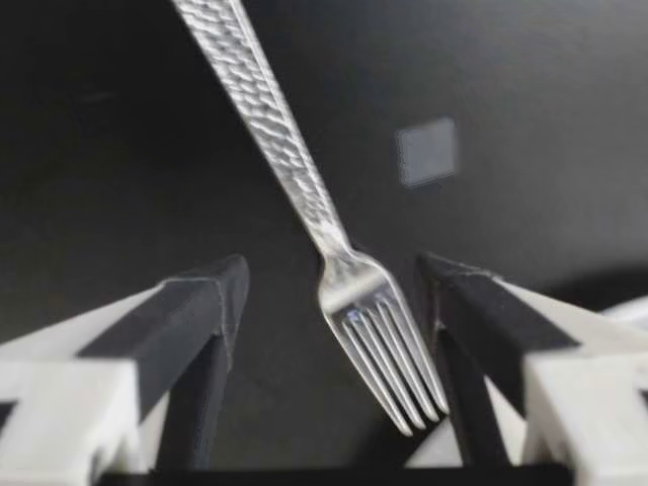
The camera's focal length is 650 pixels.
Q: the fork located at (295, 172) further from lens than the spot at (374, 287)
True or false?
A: False.
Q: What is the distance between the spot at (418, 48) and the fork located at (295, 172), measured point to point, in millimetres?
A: Around 48mm.
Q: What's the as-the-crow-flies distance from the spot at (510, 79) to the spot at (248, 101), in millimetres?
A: Around 75mm.
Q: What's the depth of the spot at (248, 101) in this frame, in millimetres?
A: Around 169mm.
